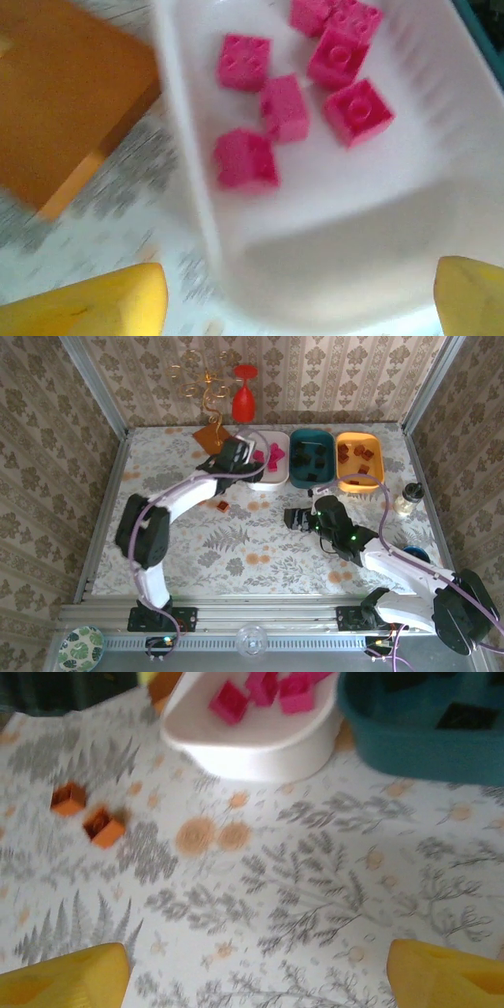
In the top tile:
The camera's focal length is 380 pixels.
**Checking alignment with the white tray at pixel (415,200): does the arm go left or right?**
right

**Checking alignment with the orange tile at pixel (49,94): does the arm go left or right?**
left

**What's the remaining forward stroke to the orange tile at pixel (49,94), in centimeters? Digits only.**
14.9

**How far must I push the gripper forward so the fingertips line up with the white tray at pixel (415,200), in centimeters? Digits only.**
12.4

